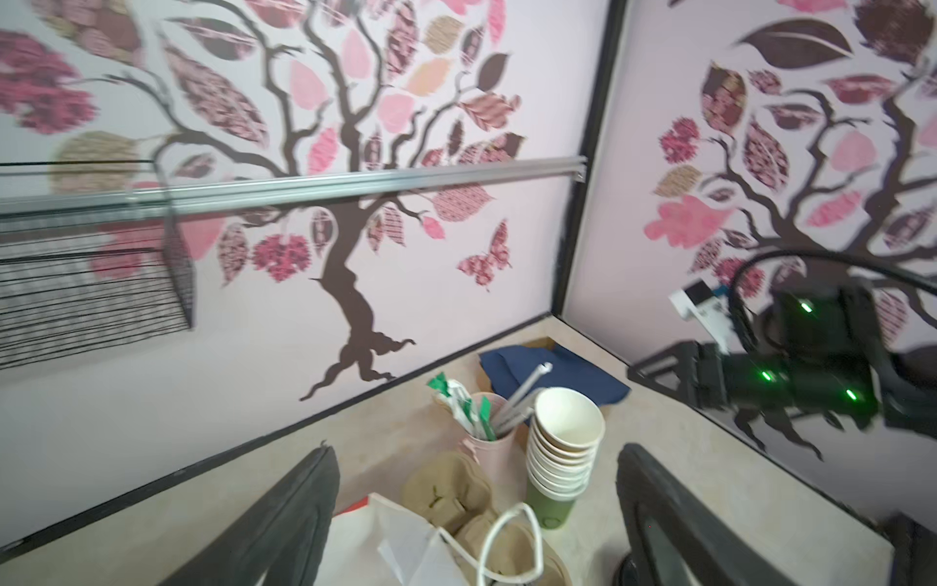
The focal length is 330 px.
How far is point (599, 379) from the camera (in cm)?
68.7
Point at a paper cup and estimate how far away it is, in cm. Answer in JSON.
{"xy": [567, 416], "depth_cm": 44.8}
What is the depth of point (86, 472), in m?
0.480
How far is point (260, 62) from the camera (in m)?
0.428
